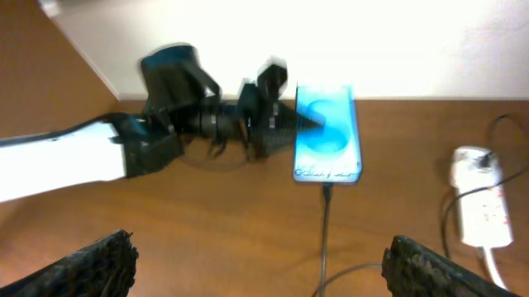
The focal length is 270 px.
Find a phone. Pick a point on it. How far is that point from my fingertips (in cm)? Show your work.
Where the fingertips would meet: at (261, 246), depth ≈ 9.5 cm
Phone: at (327, 157), depth ≈ 31.8 cm
Ahead = object depth − fingertip depth = 31.8 − 9.5 = 22.3 cm
Right of the fingertips ≈ 7.8 cm
Down from the fingertips ≈ -2.3 cm
Distance = √(ahead² + right² + down²) = √(22.3² + 7.8² + (-2.3)²) = 23.7 cm
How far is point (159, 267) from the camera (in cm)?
58.3
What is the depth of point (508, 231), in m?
0.45
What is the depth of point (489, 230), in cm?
45.2
